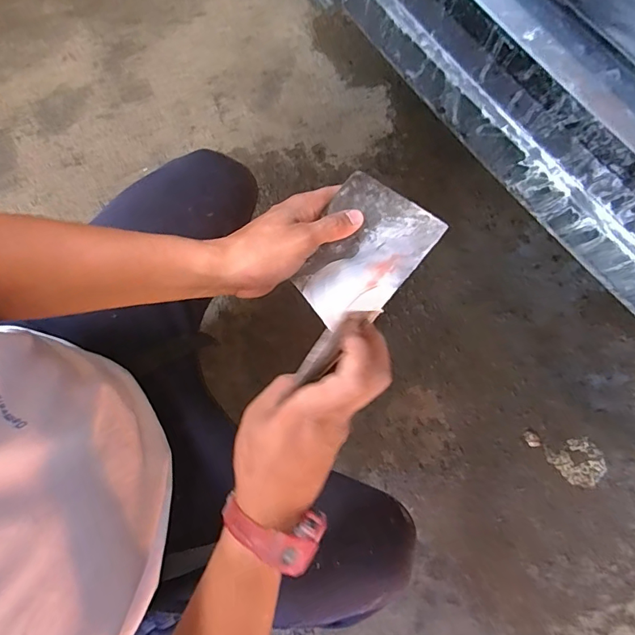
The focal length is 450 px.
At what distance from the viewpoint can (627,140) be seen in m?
0.385

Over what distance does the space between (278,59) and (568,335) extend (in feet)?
2.869

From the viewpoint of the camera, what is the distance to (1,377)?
0.934 feet

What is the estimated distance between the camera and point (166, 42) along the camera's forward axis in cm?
103.2

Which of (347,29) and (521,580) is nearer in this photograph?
(521,580)

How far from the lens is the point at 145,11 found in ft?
3.391

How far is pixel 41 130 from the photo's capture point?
932mm

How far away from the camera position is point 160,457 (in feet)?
1.504

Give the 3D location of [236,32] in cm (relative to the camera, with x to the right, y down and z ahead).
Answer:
(-20.4, -68.1, 107.3)

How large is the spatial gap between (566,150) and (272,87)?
2.580 ft

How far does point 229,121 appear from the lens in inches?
39.34

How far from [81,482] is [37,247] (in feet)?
0.628

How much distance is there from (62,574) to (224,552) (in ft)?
0.393

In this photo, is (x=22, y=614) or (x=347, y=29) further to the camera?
(x=347, y=29)

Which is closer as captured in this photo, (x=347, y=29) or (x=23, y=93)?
(x=23, y=93)

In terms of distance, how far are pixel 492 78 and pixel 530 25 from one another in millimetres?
56

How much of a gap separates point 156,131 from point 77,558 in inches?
36.43

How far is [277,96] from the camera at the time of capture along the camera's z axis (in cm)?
103.5

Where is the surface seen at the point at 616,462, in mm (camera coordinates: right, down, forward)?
(545, 273, 932)

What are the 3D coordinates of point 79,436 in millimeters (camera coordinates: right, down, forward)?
(-198, 98, 344)

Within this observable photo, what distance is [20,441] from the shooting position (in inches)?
10.49

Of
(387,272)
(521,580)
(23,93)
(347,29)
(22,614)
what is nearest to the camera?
(22,614)

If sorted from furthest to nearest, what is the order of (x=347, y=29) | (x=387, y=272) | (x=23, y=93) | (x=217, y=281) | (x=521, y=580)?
(x=347, y=29), (x=23, y=93), (x=521, y=580), (x=387, y=272), (x=217, y=281)
